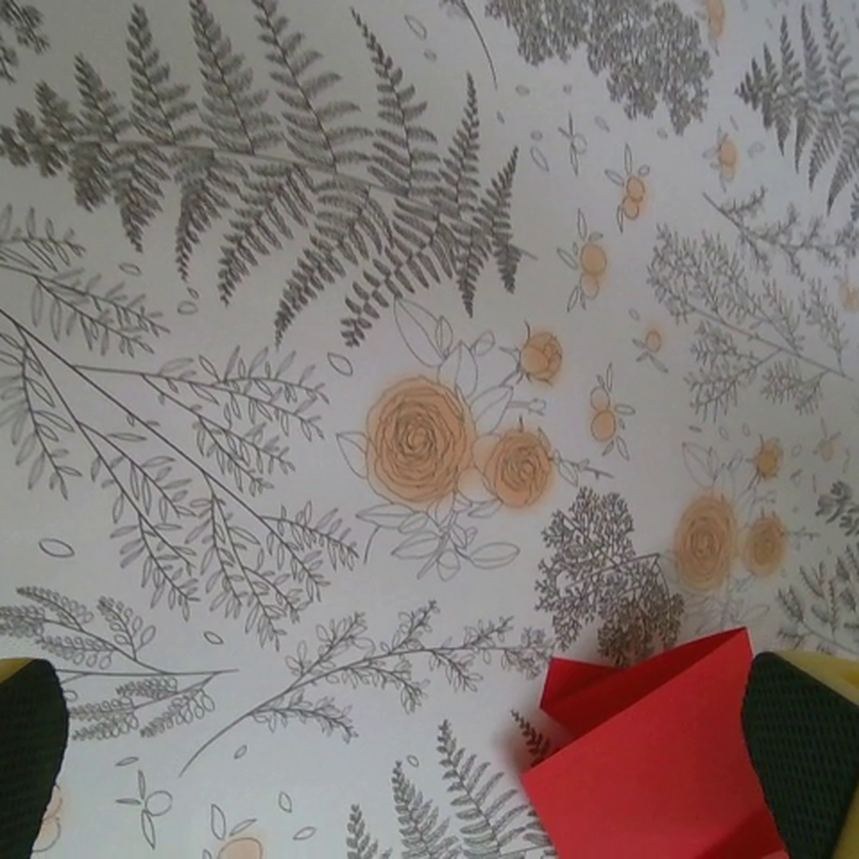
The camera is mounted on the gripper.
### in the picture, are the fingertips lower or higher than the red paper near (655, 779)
higher

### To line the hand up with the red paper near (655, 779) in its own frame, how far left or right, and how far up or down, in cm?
right by 9.3 cm, down by 14.7 cm

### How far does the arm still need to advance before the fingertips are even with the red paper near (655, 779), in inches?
3.9 in

